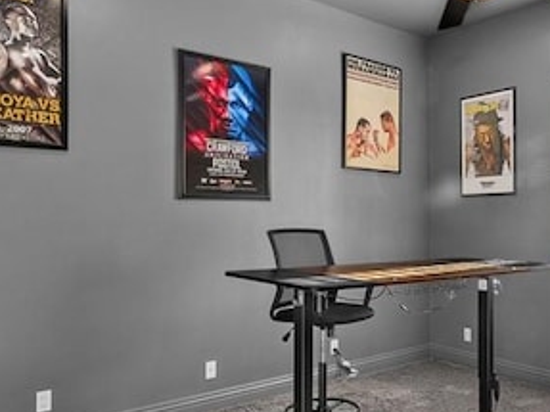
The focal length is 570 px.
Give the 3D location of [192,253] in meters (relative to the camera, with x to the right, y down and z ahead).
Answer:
(-0.48, 0.30, 3.74)

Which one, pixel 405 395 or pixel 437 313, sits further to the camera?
pixel 437 313

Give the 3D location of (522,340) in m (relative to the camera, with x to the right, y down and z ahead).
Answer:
(1.86, 1.01, 4.00)

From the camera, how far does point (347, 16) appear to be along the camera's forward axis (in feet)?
14.5

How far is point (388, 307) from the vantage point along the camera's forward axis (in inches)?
180

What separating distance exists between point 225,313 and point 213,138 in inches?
44.4

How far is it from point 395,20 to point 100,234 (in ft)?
9.05

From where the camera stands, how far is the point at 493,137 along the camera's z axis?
4.25 meters

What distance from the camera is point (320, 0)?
4.23m

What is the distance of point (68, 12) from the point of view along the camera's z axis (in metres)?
3.35

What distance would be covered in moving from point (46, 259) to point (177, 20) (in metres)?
1.59

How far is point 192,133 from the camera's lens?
371cm

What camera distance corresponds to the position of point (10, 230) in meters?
3.20

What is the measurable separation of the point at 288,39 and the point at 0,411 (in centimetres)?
280

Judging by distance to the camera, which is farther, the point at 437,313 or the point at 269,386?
the point at 437,313

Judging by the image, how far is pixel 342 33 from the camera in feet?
14.4

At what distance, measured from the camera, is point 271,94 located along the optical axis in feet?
13.2

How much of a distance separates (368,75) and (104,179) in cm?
219

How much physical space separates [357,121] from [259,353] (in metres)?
1.89

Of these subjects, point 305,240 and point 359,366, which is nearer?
point 305,240

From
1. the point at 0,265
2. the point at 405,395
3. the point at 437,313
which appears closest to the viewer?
the point at 0,265

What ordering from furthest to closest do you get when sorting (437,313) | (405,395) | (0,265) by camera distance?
(437,313)
(405,395)
(0,265)

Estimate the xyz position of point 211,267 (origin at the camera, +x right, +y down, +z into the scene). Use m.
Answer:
(-0.37, 0.39, 3.80)
